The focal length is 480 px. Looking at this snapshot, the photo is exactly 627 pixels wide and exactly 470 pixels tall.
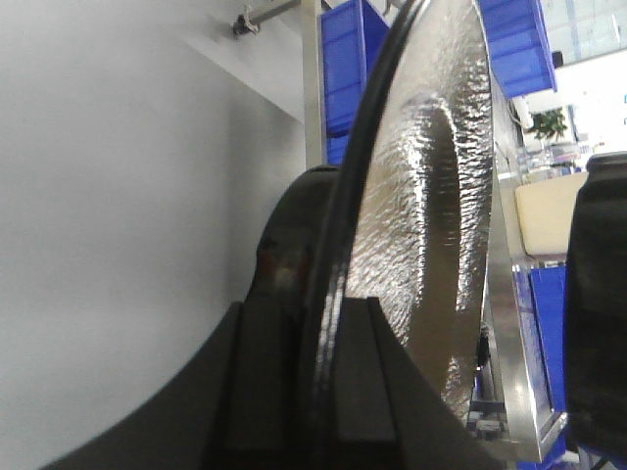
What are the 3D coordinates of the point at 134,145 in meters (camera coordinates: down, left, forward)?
(-0.206, 0.484, 1.392)

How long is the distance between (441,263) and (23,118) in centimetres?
113.3

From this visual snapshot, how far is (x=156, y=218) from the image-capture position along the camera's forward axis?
1.40 meters

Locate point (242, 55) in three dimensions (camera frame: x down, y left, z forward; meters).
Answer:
(-0.651, 0.243, 1.945)

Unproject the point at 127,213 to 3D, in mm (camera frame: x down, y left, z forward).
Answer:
(-8, 477, 1317)

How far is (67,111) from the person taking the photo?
4.032 ft

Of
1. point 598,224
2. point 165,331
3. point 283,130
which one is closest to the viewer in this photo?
point 598,224

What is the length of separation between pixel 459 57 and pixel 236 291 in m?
1.49

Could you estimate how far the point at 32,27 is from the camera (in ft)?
3.92

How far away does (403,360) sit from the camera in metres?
0.09

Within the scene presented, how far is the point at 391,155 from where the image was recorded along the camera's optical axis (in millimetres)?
178

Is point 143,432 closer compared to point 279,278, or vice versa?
point 143,432

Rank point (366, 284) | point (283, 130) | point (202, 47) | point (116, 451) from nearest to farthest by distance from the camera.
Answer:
point (116, 451)
point (366, 284)
point (202, 47)
point (283, 130)

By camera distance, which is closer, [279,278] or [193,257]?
[279,278]

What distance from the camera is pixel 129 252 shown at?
4.261 feet

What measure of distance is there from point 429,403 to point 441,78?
5.47 inches

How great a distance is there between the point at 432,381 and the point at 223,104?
5.467 feet

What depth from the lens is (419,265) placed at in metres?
0.21

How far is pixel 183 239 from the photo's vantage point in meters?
1.48

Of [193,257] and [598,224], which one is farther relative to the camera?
[193,257]

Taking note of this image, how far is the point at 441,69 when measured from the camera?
0.18 metres

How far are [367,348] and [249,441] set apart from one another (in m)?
0.03

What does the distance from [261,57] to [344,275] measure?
82.20 inches
